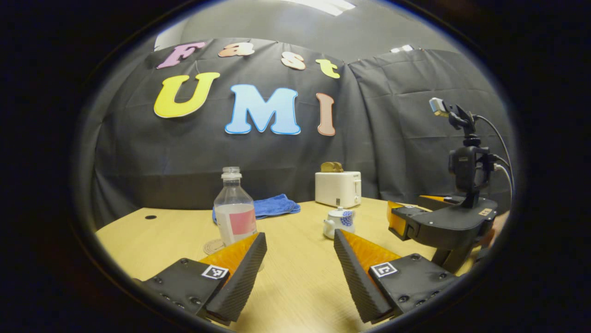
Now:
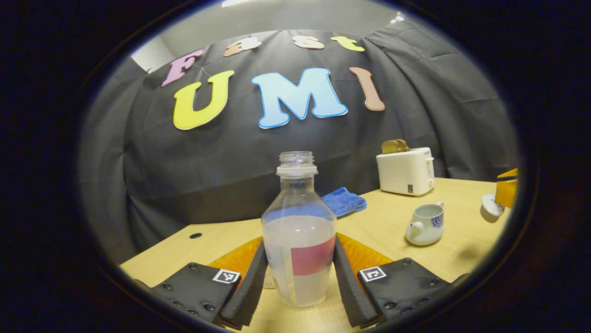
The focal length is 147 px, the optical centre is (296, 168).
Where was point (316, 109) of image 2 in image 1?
[274, 125]
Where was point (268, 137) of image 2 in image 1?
[230, 141]
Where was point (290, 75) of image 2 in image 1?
[264, 90]
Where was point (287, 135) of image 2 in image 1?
[245, 142]
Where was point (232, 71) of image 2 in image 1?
[218, 74]
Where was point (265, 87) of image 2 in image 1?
[239, 97]
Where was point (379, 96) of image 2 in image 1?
[333, 123]
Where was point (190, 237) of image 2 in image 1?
[146, 217]
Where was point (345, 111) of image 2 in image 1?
[298, 131]
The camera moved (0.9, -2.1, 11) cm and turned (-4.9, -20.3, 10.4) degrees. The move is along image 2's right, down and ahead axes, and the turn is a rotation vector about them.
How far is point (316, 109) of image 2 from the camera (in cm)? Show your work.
Match in image 1: (274, 125)
Lens distortion: too large to triangulate
Depth by eye ≈ 56.0 cm
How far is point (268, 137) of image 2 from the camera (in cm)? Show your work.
Match in image 1: (230, 141)
Lens distortion: too large to triangulate
Depth by eye ≈ 54.7 cm
